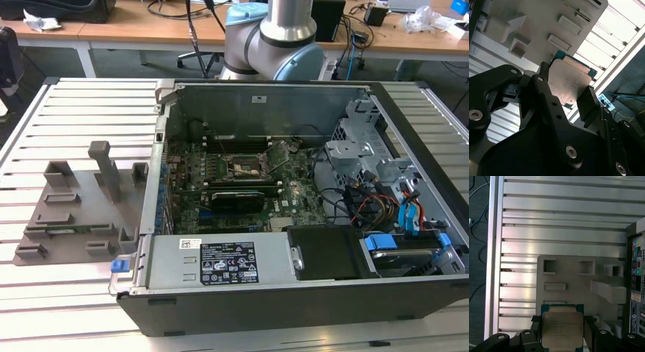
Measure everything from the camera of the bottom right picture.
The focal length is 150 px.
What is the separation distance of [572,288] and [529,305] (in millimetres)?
123

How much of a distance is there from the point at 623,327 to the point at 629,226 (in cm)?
26.5

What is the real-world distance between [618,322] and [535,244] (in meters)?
0.302

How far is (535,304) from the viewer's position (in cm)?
37.3

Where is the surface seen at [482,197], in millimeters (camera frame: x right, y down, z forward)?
(-623, -552, 1192)

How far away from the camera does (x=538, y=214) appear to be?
38.6 centimetres

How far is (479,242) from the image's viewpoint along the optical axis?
46.46 inches

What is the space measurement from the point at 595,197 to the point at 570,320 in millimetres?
356

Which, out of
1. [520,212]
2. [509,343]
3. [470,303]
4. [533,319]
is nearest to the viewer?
[509,343]

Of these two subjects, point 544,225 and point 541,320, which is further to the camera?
point 544,225

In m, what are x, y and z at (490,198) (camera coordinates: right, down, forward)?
(-0.175, -0.172, 0.379)

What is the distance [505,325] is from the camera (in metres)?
0.376

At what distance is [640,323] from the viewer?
36.0 cm

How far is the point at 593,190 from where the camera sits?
1.295 ft

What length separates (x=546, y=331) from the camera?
0.465ft

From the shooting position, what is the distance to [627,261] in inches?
14.85

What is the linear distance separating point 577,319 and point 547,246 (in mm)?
265

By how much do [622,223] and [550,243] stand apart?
0.205 metres

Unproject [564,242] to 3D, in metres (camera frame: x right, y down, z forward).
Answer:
(0.020, -0.057, 0.389)

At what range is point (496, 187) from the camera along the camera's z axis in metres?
0.382

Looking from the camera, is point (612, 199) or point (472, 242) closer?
point (612, 199)

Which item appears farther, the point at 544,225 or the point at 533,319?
the point at 544,225

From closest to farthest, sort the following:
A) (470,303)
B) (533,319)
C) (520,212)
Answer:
(533,319)
(520,212)
(470,303)
